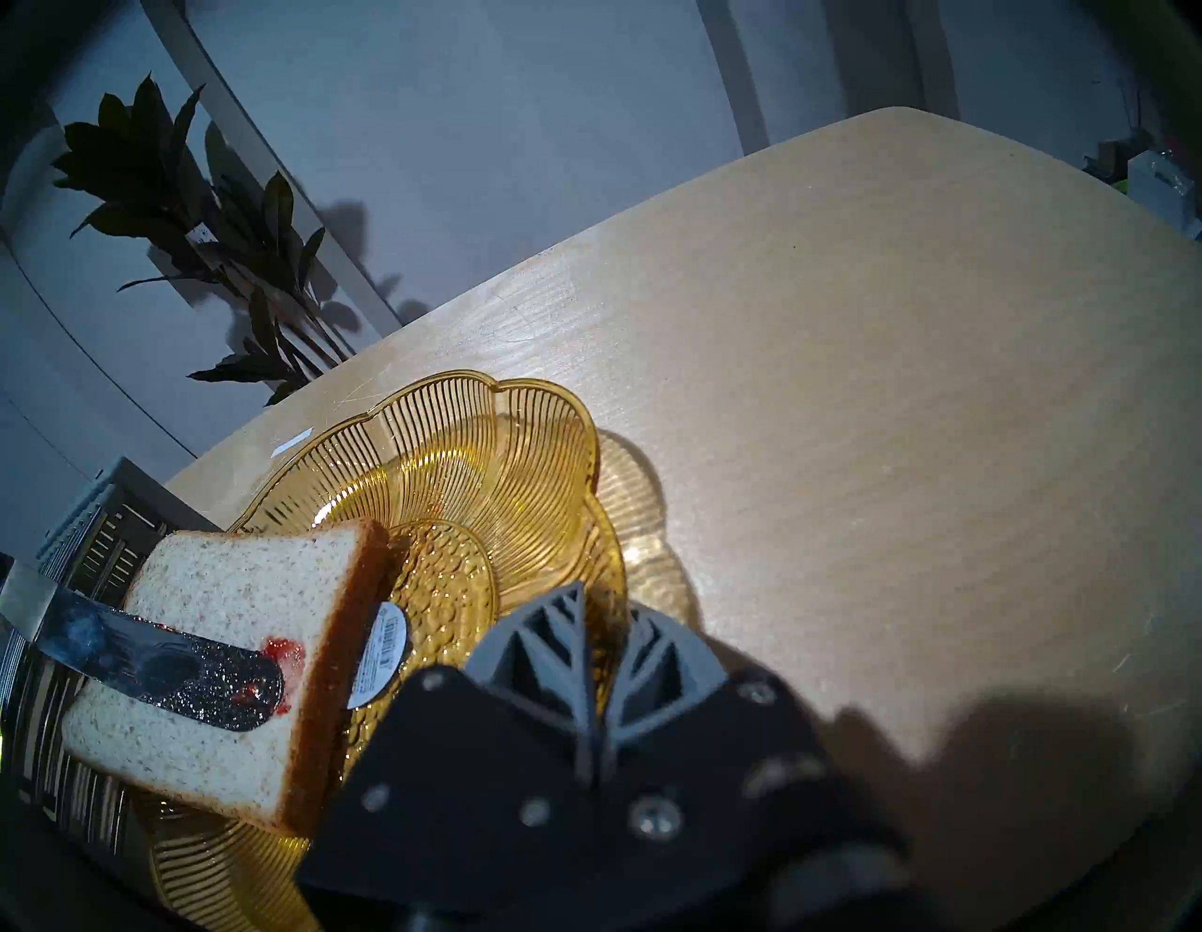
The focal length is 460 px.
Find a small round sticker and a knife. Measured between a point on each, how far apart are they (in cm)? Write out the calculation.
Small round sticker: pixel (390, 629), depth ≈ 16.0 cm
Knife: pixel (219, 684), depth ≈ 14.0 cm
Difference in the image plane ≈ 6.4 cm
Depth difference = 16.0 - 14.0 = 2.0 cm
Straight-line distance = √(difference in the image plane² + depth difference²) = √(6.4² + 2.0²) = 6.7 cm
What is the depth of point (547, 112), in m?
1.14
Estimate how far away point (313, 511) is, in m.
0.20
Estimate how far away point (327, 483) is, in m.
0.21
